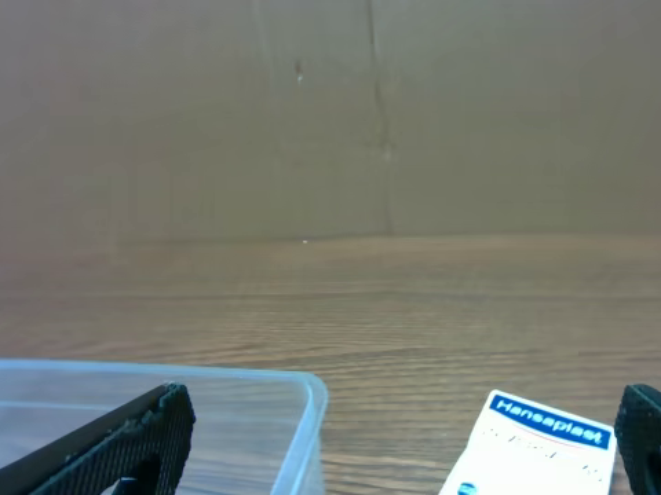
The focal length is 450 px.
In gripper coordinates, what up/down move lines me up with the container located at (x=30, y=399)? down by 0.135 m
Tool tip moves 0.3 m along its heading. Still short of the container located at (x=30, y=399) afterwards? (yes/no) no
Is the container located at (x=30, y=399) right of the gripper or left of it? left
